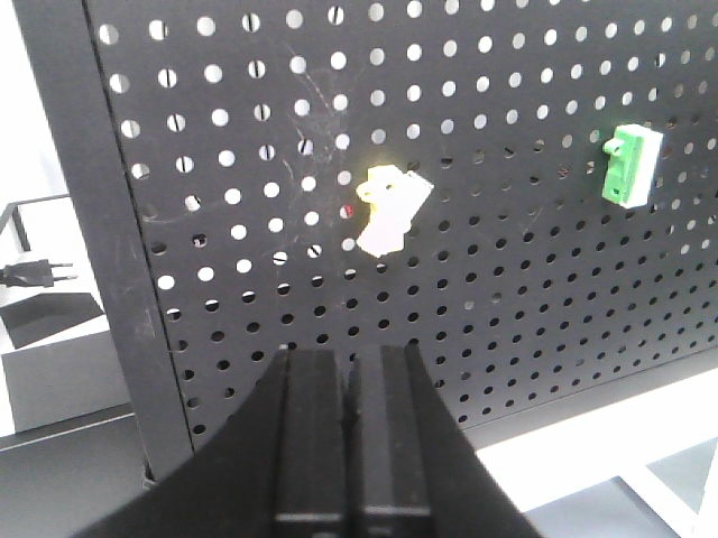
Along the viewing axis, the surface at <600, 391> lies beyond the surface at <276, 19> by 152mm.
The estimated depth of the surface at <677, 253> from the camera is 323mm.
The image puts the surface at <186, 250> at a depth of 224mm.
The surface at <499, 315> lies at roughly 295mm from the camera.
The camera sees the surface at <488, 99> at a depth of 240mm.
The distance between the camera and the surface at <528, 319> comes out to 304mm.
